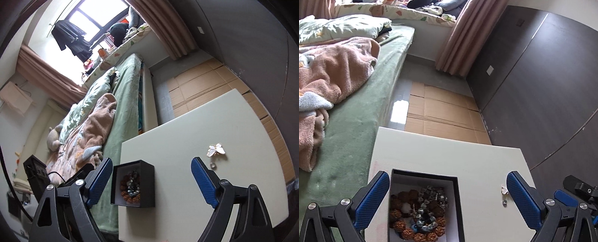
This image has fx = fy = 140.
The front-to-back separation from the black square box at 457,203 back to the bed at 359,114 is 9.7 centimetres.
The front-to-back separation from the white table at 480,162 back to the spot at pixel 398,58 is 26.1 centimetres.
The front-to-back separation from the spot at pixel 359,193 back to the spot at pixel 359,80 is 25.7 centimetres.
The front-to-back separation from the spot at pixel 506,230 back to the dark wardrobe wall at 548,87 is 45.6 centimetres.
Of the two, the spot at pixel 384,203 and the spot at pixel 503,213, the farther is the spot at pixel 503,213.
